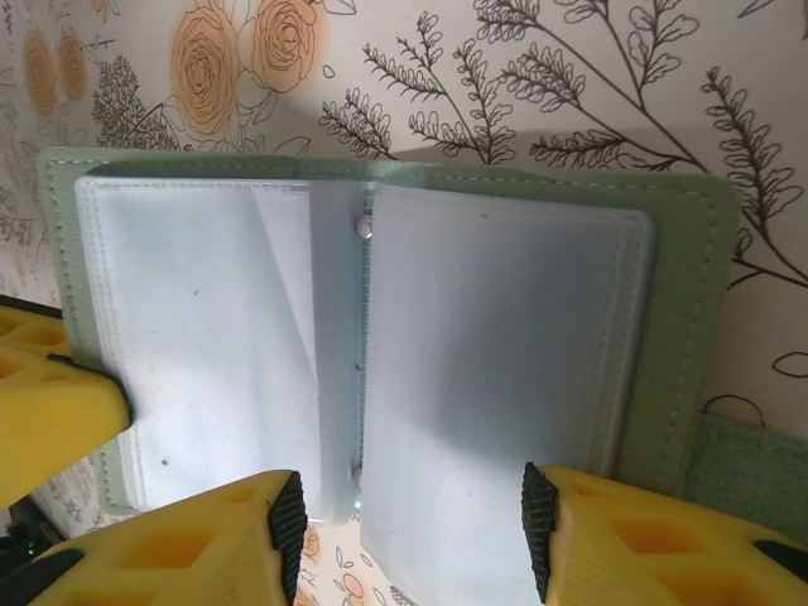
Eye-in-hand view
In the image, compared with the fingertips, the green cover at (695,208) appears higher.
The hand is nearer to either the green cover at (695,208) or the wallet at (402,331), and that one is the wallet.
